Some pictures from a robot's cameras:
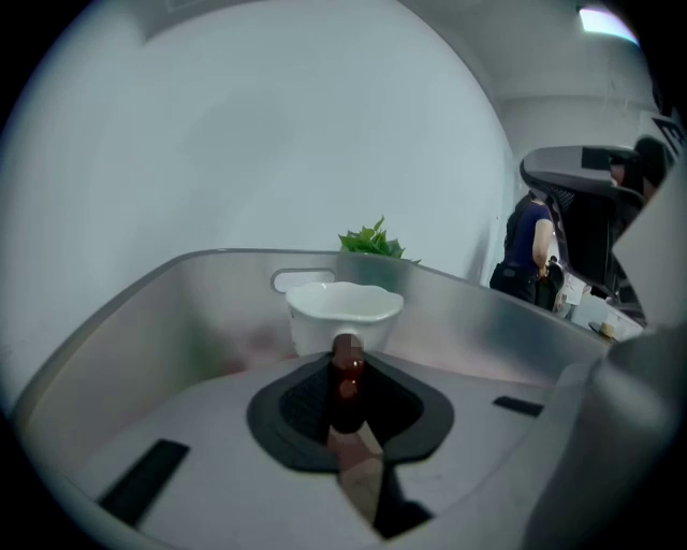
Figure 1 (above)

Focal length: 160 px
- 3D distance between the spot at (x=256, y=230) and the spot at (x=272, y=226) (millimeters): 38
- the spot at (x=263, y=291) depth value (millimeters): 173
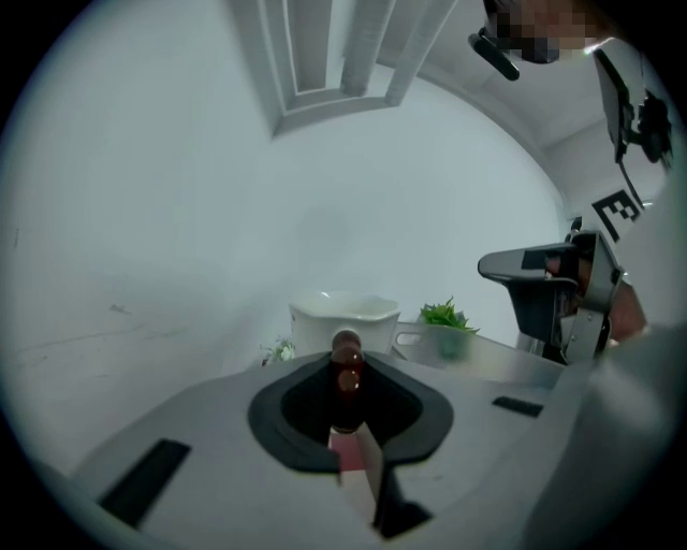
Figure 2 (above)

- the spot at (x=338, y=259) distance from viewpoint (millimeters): 535
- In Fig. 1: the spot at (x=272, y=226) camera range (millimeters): 351
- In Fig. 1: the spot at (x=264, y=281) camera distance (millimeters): 171
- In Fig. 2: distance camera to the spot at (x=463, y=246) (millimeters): 600
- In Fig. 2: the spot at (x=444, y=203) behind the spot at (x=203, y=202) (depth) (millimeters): 293
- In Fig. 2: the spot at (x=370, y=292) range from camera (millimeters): 548
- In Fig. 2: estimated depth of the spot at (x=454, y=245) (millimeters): 593
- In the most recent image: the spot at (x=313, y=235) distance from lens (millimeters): 524
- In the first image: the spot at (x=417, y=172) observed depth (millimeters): 507
